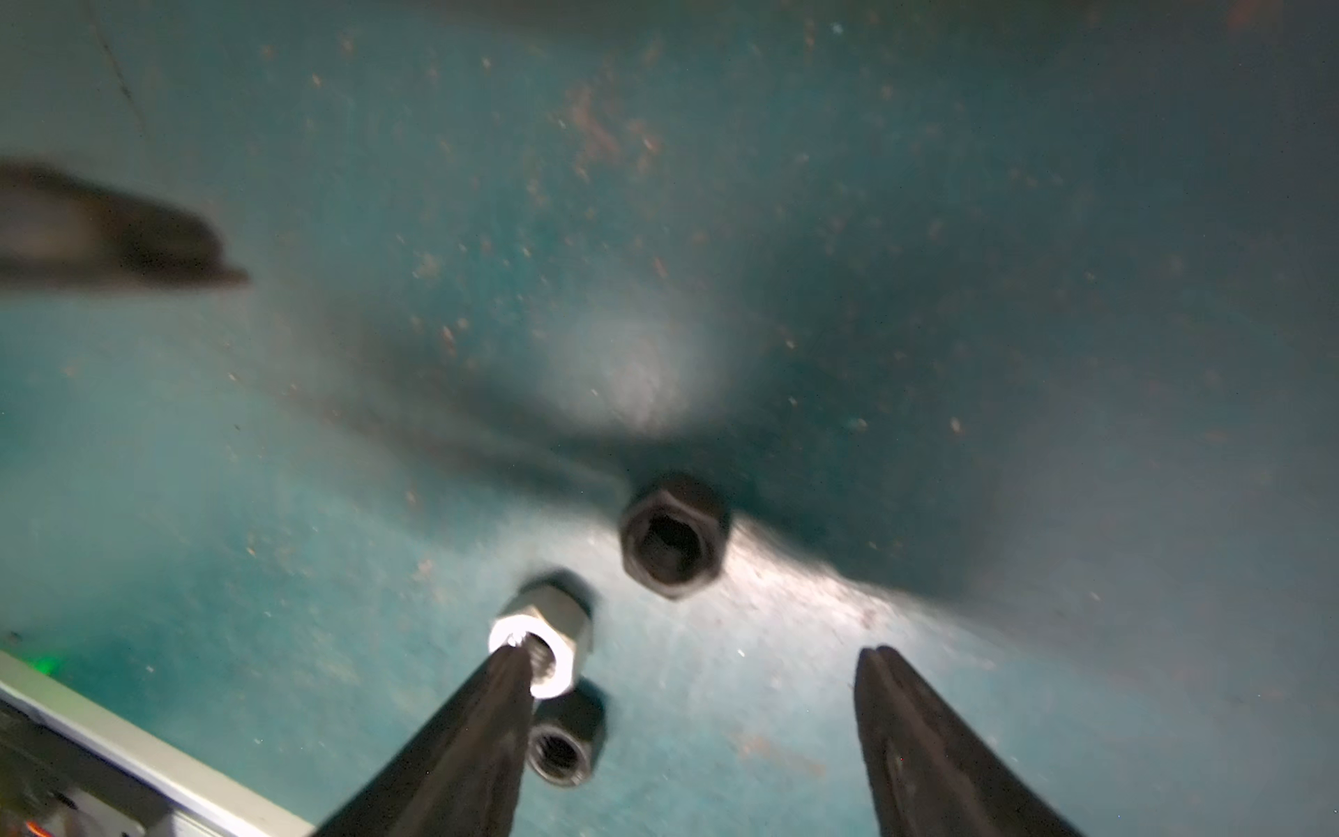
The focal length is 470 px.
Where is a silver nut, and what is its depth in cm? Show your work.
Position in the image: (546, 623)
Endpoints: (509, 603), (580, 673)
Size in the image = sqrt((580 - 509)^2 + (673 - 603)^2) = 100 px
Actual size ≈ 2.6 cm
Depth = focal length * actual size / size in the image = 470 * 2.6 / 100 = 12.2 cm
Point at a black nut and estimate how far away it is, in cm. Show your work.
Position in the image: (676, 521)
Endpoints: (635, 579), (717, 496)
Size in the image = sqrt((717 - 635)^2 + (579 - 496)^2) = 117 px
Actual size ≈ 2.7 cm
Depth = focal length * actual size / size in the image = 470 * 2.7 / 117 = 10.8 cm
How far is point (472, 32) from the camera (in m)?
0.102
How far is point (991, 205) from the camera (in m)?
0.089
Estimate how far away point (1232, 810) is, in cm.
10.6
